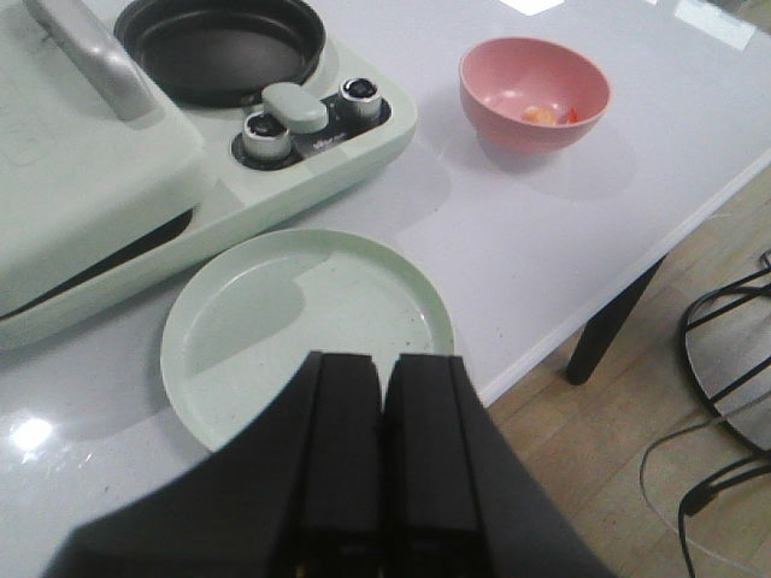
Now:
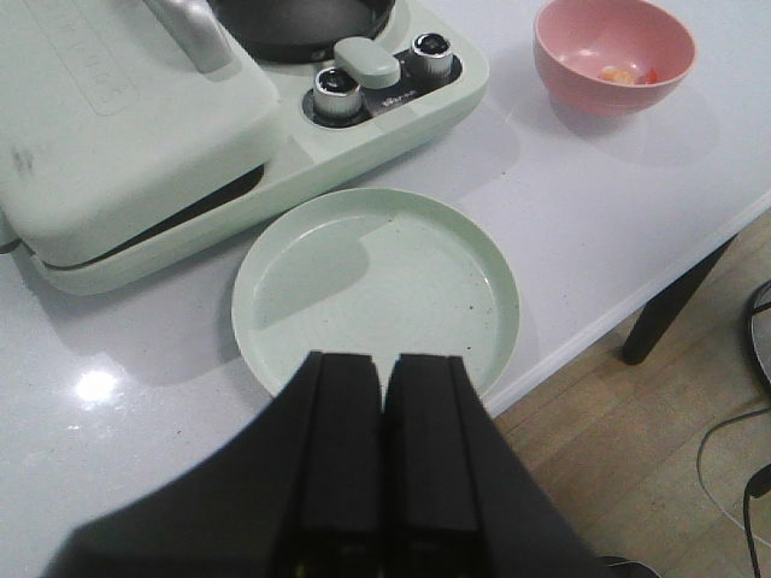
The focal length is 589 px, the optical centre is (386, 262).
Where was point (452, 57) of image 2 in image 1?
[380, 100]
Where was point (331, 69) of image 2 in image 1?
[261, 113]
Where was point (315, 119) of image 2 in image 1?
[245, 162]
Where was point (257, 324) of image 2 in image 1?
[188, 371]
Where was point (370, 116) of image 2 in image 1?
[301, 158]
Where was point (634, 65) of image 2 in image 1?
[555, 105]
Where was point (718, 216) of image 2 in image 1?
[637, 244]
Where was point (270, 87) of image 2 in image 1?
[195, 133]
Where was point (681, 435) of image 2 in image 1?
[626, 451]
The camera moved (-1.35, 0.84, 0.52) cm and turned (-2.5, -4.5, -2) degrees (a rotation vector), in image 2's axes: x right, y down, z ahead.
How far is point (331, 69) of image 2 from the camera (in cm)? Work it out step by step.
In image 1: (261, 113)
Lens distortion: small
Without the rotation = (261, 113) rotated by (2.5, 4.5, 2) degrees = (313, 84)
Shift in x = 313 − 331 = -18 px
Pixels from centre = 313 − 386 = -73 px
Depth = (focal length × move right − pixels from centre × move ahead) / shift = (589 × (-1.35) − (-73) × 0.52) / (-18) = (-795.15 − (-37.96)) / (-18) = -757.19 / (-18) = 42.1 cm
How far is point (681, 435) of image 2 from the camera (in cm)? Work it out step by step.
In image 1: (626, 451)
Lens distortion: small
Without the rotation = (626, 451) rotated by (2.5, 4.5, 2) degrees = (672, 438)
Shift in x = 672 − 681 = -9 px, too small to triangulate
Depth by eye ≈ 117.2 cm
